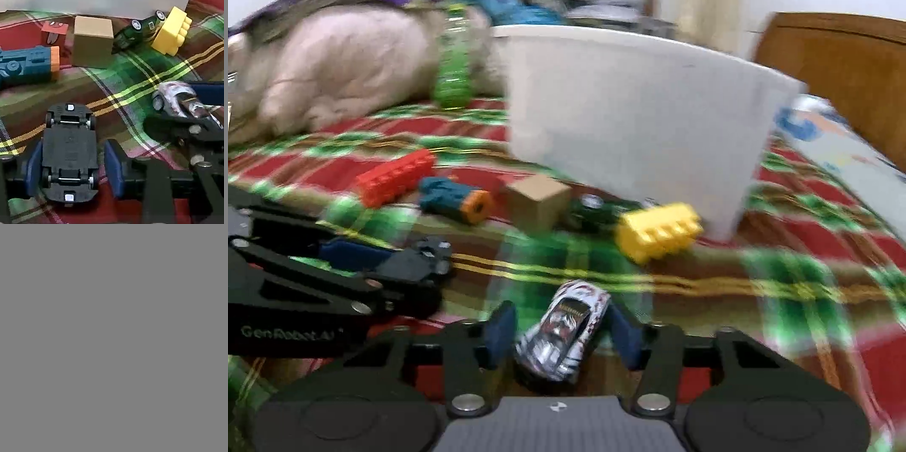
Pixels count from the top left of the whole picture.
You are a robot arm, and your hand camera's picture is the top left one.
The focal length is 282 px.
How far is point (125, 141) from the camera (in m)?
0.172
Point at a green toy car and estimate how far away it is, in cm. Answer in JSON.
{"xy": [137, 32], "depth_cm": 21.8}
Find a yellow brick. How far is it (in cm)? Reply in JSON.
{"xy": [171, 29], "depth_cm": 22.3}
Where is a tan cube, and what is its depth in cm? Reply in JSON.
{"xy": [92, 40], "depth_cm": 20.1}
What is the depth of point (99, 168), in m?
0.151
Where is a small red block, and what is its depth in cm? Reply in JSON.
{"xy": [54, 32], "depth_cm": 21.1}
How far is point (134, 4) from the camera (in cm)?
28.4
